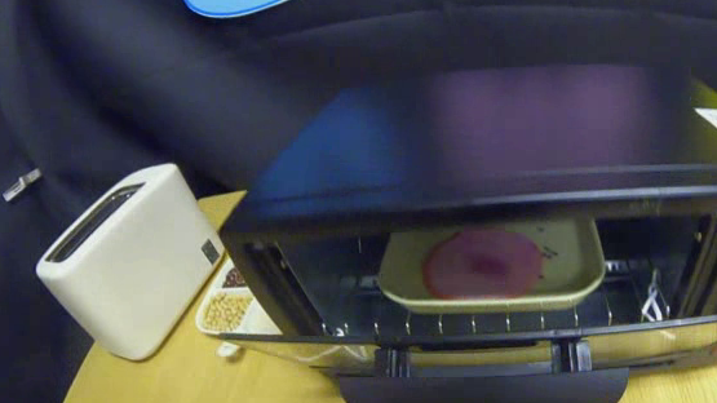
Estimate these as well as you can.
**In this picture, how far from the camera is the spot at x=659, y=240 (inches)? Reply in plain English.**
It's about 9.2 inches away.

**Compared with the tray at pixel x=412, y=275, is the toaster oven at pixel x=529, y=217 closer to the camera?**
yes

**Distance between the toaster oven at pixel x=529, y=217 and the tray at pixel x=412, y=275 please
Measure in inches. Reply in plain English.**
Just about 5.6 inches.

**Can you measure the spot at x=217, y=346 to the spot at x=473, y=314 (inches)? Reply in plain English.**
Just about 10.6 inches.

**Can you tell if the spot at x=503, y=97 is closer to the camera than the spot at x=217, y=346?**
yes

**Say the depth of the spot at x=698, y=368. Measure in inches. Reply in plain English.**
That's 8.4 inches.

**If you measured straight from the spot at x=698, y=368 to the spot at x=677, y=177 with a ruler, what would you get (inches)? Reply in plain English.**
Around 8.0 inches, point to point.

